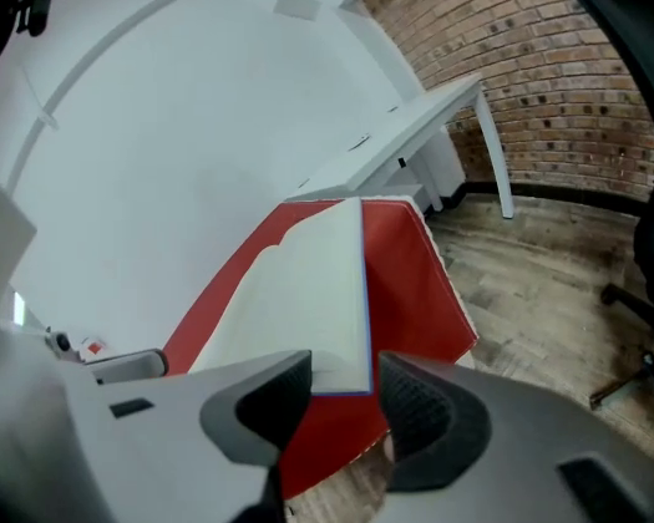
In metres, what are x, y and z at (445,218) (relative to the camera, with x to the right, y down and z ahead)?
(0.821, -0.302, 1.151)

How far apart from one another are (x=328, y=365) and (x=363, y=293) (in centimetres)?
5.3

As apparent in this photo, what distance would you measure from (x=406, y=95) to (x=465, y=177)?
0.704m

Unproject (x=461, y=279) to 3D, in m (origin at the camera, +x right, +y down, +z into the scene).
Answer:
(0.674, 0.093, 0.813)

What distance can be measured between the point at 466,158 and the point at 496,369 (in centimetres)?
122.3

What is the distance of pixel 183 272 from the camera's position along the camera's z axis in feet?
2.561

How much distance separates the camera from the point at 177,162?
2.143 ft

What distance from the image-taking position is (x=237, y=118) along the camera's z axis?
2.265ft

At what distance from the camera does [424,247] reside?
17.9cm

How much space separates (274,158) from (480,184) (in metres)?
1.313

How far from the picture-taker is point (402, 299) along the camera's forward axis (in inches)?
7.20

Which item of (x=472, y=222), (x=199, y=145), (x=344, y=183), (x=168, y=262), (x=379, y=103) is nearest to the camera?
(x=344, y=183)

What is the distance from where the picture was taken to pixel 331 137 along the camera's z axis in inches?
33.85

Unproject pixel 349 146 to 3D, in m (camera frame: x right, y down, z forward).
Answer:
(0.090, -0.495, 0.728)

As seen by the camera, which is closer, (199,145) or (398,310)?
(398,310)

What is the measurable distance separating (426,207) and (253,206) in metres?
1.158

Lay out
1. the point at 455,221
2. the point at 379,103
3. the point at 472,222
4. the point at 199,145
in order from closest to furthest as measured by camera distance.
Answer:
the point at 199,145 → the point at 379,103 → the point at 472,222 → the point at 455,221

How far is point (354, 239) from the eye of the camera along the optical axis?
161 millimetres

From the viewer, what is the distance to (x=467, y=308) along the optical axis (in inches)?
27.72

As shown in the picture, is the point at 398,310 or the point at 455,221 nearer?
the point at 398,310

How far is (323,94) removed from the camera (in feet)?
2.549

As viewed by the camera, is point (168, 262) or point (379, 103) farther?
point (379, 103)

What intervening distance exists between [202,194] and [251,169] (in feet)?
0.795
